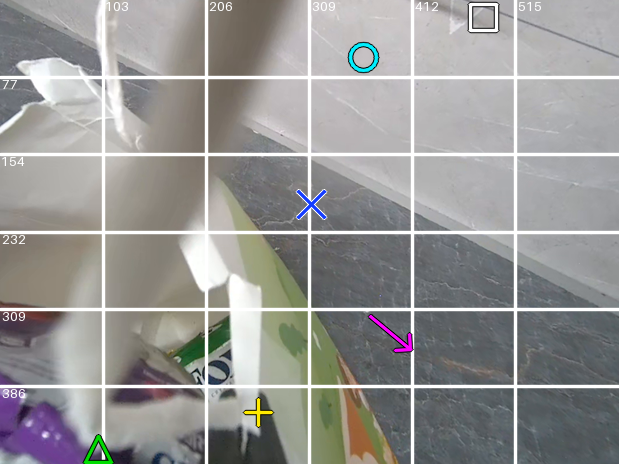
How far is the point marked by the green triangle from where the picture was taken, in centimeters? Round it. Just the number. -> 9
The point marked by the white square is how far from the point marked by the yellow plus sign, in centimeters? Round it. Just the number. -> 43
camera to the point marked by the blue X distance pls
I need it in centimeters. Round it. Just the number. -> 49
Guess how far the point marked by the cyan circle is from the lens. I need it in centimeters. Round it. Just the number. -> 46
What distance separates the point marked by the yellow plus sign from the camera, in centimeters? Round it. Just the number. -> 8
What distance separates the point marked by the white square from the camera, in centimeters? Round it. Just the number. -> 39
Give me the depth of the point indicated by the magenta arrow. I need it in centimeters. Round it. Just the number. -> 42
